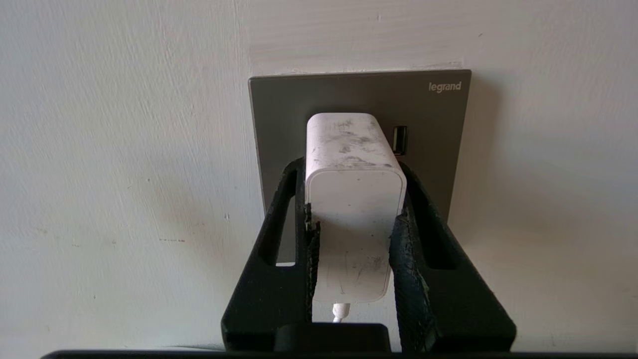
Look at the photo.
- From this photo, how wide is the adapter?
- about 29mm
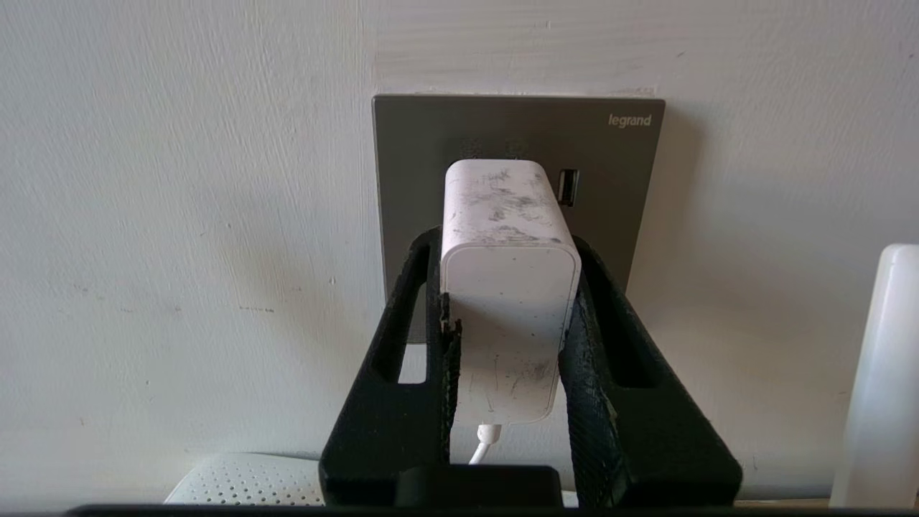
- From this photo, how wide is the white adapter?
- about 28mm
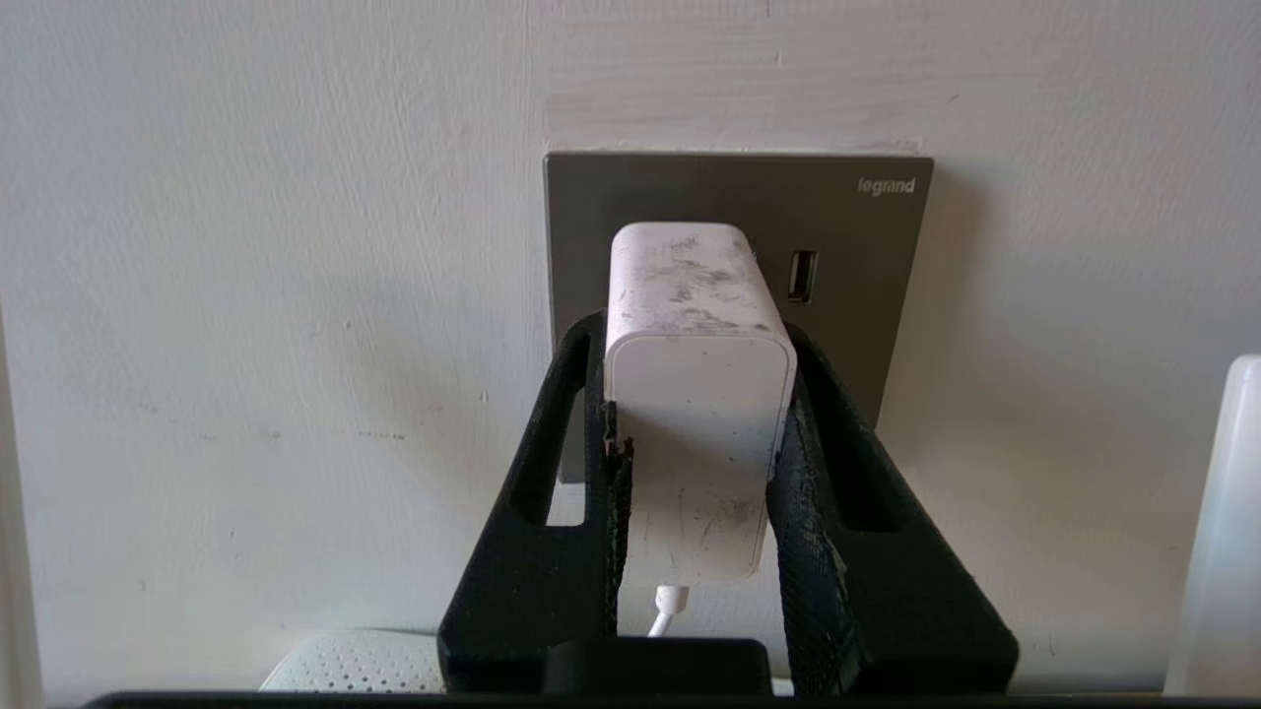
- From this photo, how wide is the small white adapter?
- about 28mm
